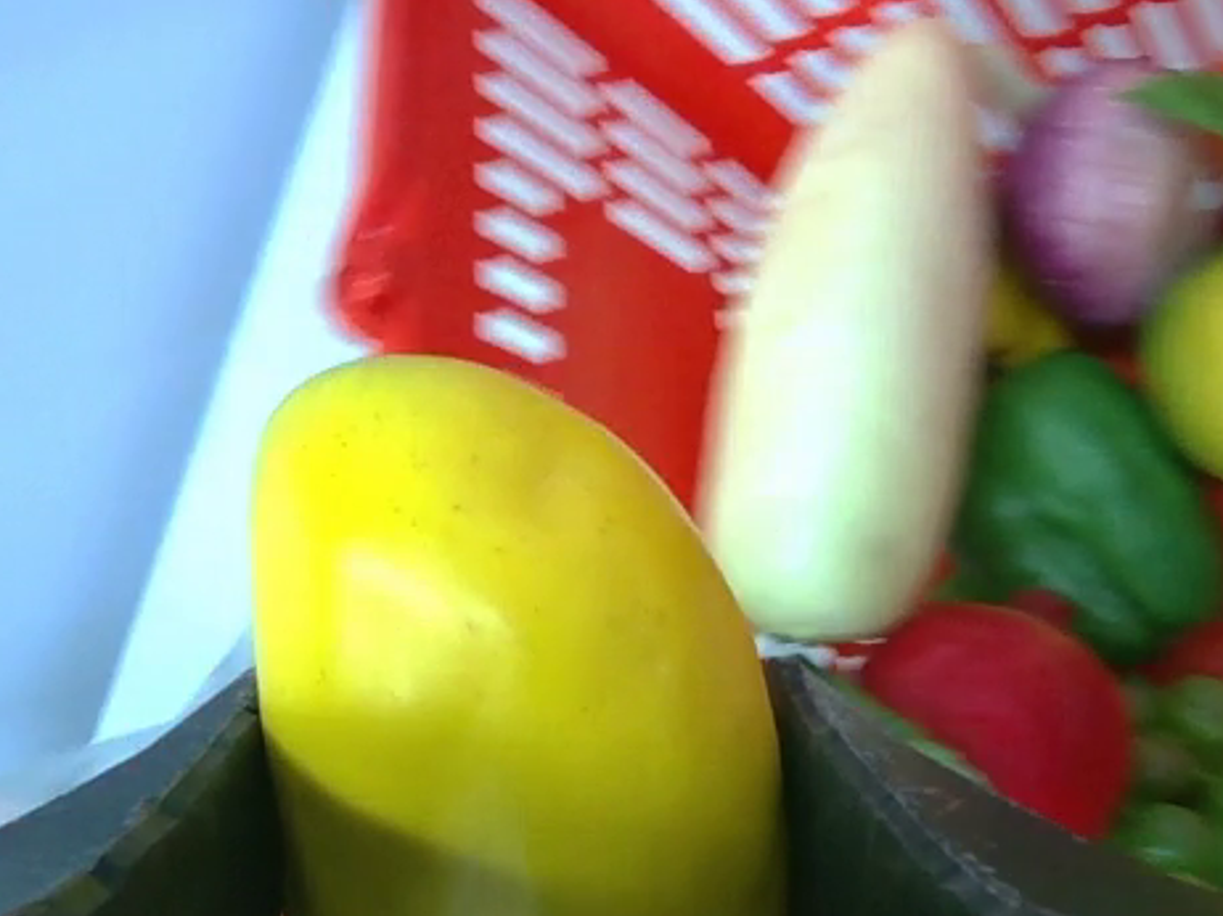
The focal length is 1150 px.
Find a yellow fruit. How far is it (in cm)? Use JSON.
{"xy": [506, 668], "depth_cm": 10.2}
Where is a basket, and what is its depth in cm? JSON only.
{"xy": [615, 35], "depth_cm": 35.0}
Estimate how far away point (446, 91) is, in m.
0.300
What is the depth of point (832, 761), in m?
0.111
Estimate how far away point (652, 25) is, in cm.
35.3
